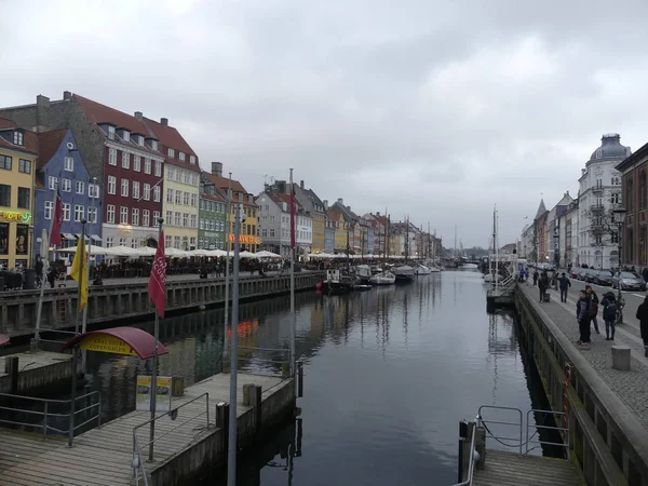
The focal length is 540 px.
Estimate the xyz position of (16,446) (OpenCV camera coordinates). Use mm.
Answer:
(-7165, 4747, 12664)

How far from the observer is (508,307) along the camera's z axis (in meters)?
59.5

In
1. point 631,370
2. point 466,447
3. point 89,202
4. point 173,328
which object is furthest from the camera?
point 89,202

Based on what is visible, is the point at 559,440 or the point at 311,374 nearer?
the point at 559,440

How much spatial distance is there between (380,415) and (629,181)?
193 ft

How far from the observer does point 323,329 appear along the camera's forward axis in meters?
41.7

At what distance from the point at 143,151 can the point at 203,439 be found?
195ft

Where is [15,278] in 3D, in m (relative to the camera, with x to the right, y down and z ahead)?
(-18.86, 2.15, 33.22)

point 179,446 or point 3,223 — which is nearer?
point 179,446

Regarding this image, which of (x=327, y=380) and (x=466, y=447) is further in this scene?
(x=327, y=380)

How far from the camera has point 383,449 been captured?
16.8 meters

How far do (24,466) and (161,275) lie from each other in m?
4.87

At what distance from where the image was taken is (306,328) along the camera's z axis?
42.3 meters

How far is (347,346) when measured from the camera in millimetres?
35094

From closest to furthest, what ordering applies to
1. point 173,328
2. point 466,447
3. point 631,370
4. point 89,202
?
point 466,447 < point 631,370 < point 173,328 < point 89,202

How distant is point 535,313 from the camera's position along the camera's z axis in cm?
3219

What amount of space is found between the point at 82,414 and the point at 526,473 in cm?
1508

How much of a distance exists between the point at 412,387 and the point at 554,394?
262 inches

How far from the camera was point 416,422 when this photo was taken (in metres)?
19.3

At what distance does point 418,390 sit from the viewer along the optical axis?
2370 centimetres

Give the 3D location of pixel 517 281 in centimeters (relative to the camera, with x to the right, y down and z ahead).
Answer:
(2327, 460, 6519)

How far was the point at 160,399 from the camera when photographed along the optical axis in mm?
13461

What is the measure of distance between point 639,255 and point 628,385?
53.7 metres
